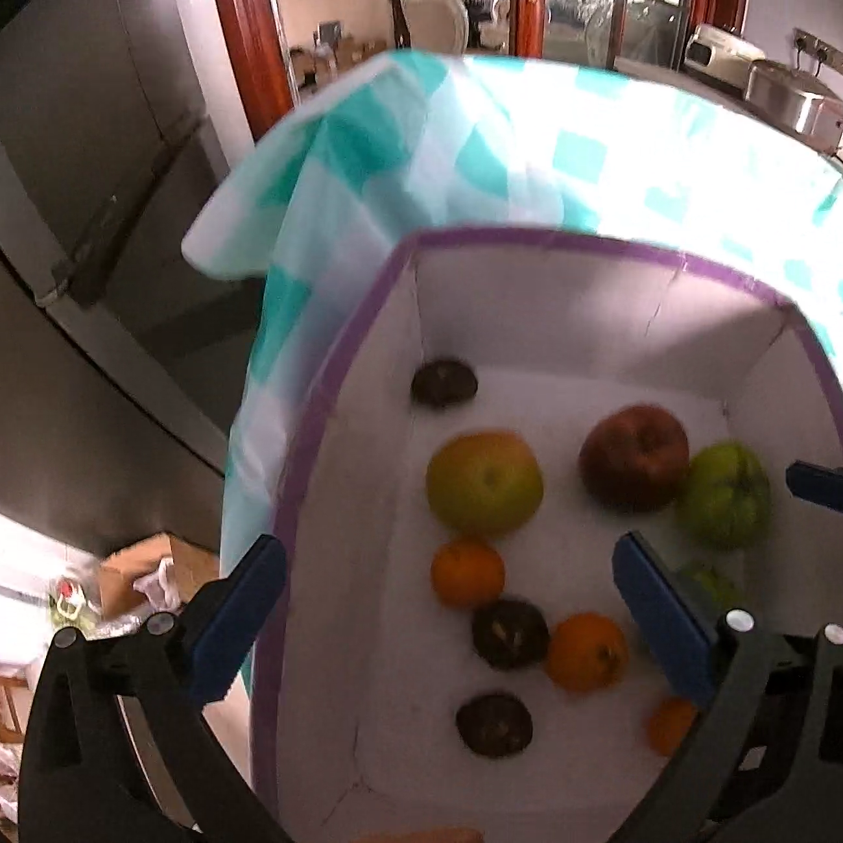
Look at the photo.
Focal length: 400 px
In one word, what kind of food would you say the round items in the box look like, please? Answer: Fruit
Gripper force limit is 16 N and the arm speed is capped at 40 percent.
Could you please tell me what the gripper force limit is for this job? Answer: The gripper force limit is 16 N.
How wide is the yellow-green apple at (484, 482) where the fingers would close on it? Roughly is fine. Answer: 61 millimeters
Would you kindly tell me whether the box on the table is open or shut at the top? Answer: Open at the top
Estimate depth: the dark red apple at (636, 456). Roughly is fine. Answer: 195 millimeters
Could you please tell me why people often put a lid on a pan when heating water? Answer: A lid keeps the heat in, so the water boils sooner.
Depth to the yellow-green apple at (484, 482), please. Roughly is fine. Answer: 189 millimeters
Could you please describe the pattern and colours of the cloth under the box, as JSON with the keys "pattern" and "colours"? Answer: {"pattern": "checked", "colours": ["teal", "white"]}
